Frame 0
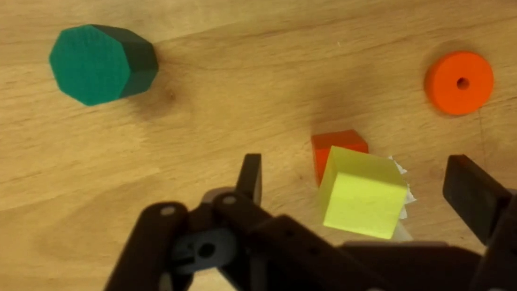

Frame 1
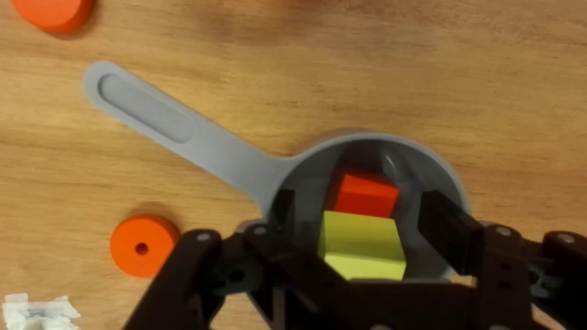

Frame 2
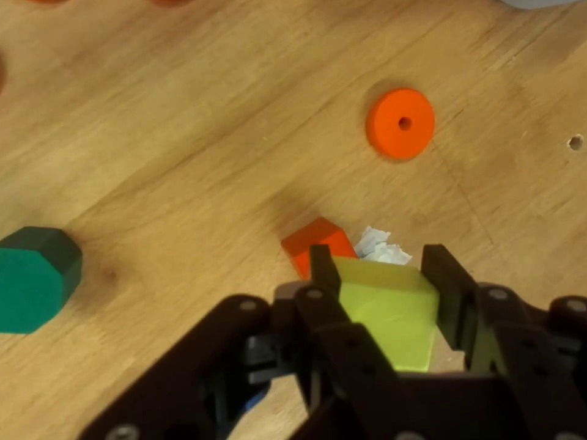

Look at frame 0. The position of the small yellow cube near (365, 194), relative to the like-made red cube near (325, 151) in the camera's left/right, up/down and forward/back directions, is 1.5 cm to the right, 1.7 cm down and 3.0 cm back.
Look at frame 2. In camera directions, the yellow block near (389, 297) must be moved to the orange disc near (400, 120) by 2.6 cm to the right, 8.1 cm up and 9.6 cm forward.
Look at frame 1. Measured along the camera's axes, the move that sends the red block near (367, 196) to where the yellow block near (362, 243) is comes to 0.6 cm to the left, 2.0 cm down and 1.7 cm back.
